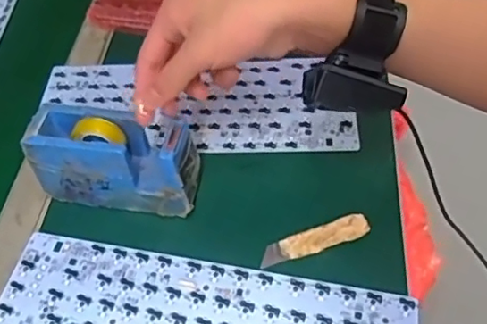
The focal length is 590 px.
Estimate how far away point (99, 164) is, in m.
0.47
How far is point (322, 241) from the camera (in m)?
0.47
